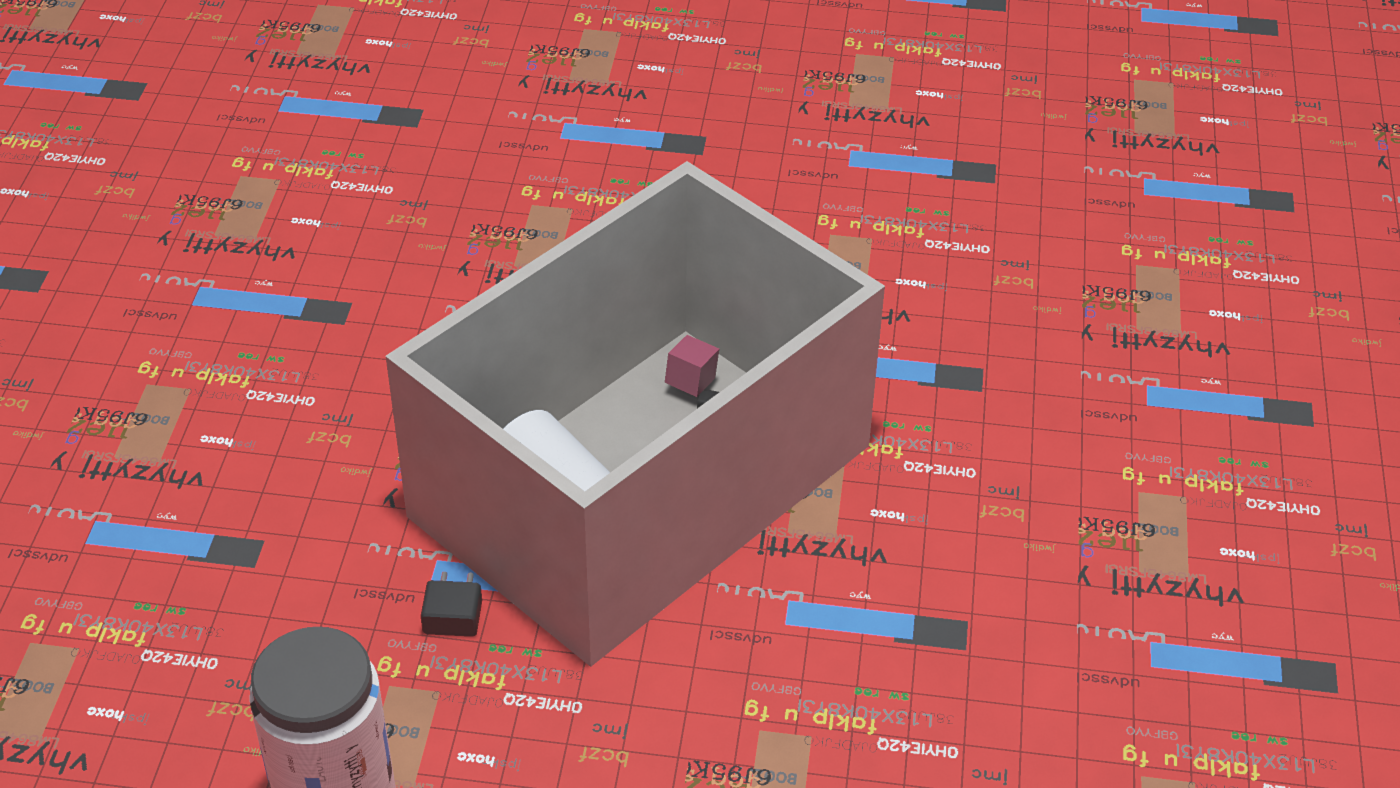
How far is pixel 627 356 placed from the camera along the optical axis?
5.536 feet

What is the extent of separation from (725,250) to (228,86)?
588mm

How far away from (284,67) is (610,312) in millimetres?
529

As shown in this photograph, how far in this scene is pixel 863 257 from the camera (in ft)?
5.92

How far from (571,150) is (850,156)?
0.25 meters

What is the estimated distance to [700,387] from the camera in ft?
5.45

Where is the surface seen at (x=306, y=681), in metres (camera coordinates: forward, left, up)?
(1.312, 0.244, -0.178)

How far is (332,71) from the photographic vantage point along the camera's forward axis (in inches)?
77.83

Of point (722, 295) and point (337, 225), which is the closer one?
point (722, 295)

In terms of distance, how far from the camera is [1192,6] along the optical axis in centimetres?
206.6

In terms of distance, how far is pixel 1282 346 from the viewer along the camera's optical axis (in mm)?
1734

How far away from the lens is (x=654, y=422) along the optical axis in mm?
1661

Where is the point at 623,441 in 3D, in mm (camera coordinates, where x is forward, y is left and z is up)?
(1647, 59, -37)

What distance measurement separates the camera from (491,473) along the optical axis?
4.753 feet

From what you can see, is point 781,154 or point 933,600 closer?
point 933,600

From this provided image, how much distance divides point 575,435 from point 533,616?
18.2 centimetres

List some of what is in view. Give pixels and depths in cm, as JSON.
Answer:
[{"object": "block", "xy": [691, 365], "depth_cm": 164.8}, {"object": "jar", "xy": [320, 712], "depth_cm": 129.5}]

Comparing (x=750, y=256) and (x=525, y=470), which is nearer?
(x=525, y=470)
